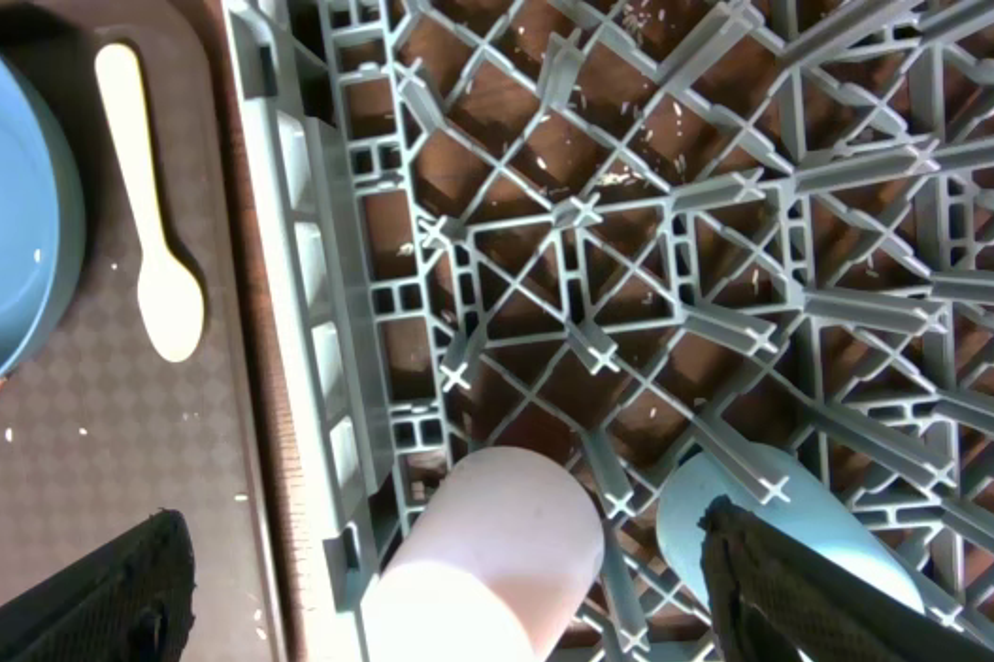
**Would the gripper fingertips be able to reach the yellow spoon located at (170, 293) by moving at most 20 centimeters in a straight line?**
Nope.

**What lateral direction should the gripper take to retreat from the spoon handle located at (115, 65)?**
Right.

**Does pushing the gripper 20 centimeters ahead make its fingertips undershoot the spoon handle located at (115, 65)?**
Yep.

